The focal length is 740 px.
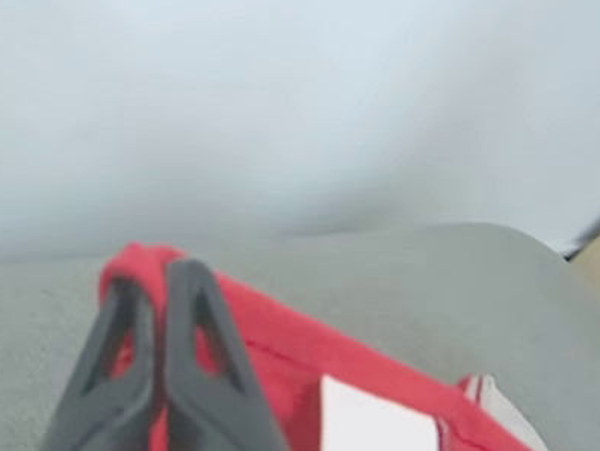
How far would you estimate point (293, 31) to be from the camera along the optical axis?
513 millimetres

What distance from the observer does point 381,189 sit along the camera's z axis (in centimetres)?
73.8

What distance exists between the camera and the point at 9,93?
39.6 cm

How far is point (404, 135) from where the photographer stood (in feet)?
2.263

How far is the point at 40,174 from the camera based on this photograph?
45.3 cm

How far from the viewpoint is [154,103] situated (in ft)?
1.569

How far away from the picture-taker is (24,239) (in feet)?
1.581

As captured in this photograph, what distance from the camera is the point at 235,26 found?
475 mm
